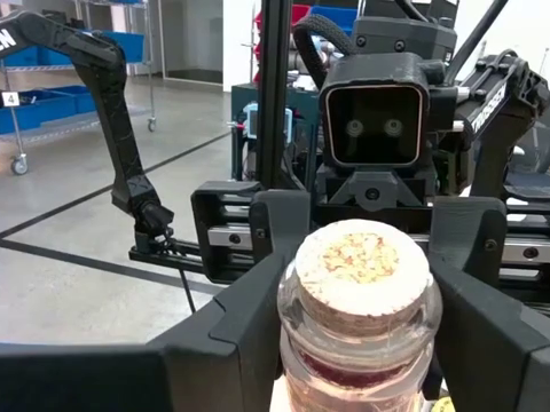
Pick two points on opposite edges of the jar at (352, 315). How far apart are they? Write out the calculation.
Actual size ≈ 3.7 cm
Edges: (280, 315), (440, 315)
Size in the image = 440 - 280 = 160 px
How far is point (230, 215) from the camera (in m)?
0.195
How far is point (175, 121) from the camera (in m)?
4.958
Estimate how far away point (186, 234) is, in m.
2.339
